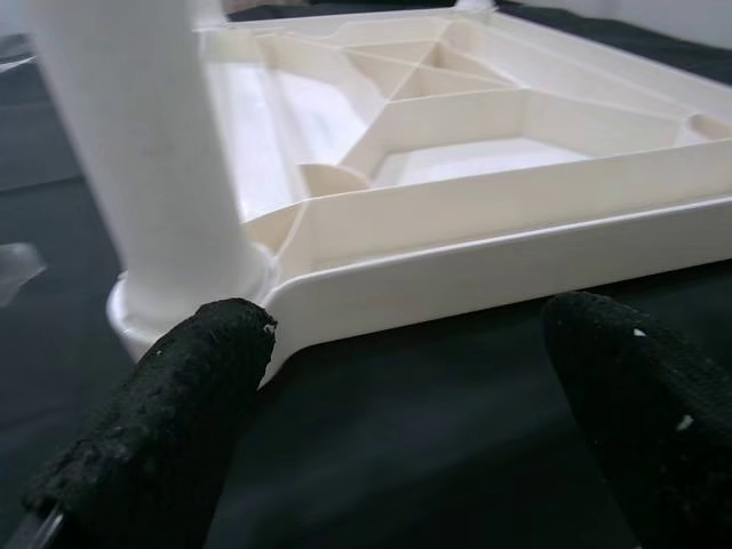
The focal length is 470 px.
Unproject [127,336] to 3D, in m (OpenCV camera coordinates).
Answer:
(-0.079, 0.018, 0.152)

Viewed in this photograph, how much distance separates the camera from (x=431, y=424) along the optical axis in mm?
163

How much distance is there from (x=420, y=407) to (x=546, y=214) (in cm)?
11.8

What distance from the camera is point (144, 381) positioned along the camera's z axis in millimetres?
65

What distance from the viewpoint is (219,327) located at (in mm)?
81

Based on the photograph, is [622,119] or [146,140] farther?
[622,119]

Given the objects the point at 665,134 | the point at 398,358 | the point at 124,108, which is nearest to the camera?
the point at 124,108

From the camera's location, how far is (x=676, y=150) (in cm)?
23.5

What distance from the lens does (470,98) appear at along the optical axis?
1.059ft

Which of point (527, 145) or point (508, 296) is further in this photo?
point (527, 145)

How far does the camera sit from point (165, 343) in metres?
0.076

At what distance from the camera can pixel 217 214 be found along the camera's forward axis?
5.65 inches

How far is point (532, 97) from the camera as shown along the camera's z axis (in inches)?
12.86

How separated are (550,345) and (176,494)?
7.5cm

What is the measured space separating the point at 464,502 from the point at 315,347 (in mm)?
78

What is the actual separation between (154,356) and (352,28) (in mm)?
542

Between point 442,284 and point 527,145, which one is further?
point 527,145

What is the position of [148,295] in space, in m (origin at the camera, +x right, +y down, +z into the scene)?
(-0.072, 0.005, 0.152)

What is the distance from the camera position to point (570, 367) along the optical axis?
9.1 centimetres

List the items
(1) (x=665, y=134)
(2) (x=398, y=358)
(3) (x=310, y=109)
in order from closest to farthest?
(2) (x=398, y=358), (1) (x=665, y=134), (3) (x=310, y=109)

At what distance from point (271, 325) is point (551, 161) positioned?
258 mm

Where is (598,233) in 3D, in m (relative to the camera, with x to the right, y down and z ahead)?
(0.092, -0.019, 0.194)

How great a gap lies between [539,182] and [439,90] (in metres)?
0.176
